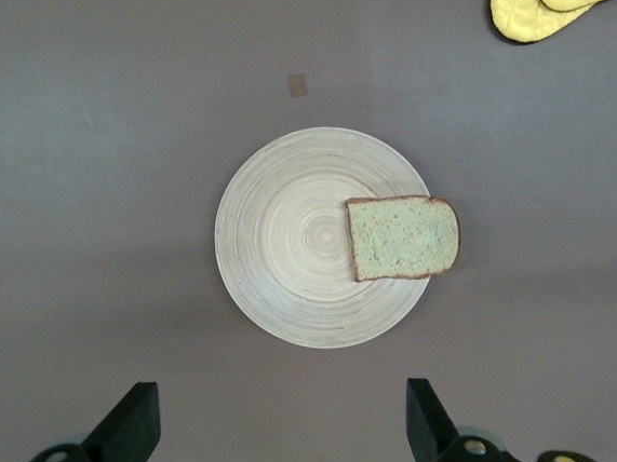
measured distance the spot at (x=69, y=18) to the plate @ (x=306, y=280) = 0.481 m
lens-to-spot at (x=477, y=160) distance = 0.576 m
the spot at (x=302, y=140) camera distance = 0.547 m
